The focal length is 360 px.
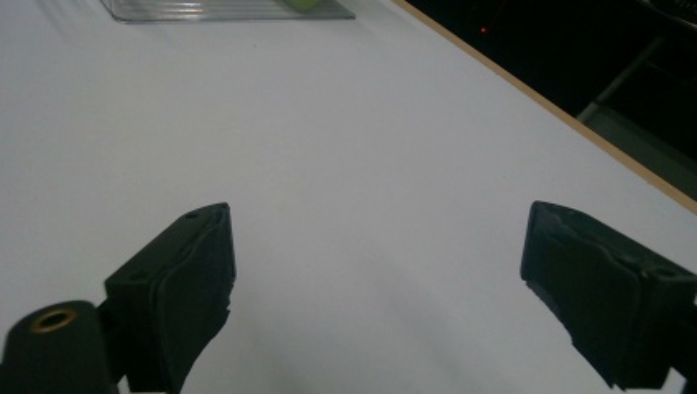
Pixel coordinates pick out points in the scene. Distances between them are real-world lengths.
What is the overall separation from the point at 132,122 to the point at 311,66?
15.4 cm

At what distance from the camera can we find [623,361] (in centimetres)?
6.6

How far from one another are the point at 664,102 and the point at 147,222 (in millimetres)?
1778

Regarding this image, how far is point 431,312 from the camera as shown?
176 millimetres

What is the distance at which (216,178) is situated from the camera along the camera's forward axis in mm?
190

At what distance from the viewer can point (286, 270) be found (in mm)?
167

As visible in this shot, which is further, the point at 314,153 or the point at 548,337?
the point at 314,153

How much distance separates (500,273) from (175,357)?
0.19m

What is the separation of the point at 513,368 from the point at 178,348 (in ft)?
0.53

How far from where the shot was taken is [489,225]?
0.23 metres

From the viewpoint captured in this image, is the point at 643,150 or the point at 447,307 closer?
the point at 447,307

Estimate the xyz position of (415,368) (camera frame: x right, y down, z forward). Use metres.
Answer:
(0.029, 0.075, 0.155)

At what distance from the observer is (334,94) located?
11.13 inches

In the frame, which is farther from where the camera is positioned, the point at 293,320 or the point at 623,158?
the point at 623,158

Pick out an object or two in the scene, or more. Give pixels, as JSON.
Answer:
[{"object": "clear tray", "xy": [230, 9]}]

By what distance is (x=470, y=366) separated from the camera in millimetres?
164

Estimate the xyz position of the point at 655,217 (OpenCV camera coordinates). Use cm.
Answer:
(27.4, 1.9, 31.6)

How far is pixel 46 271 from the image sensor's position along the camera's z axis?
135 millimetres
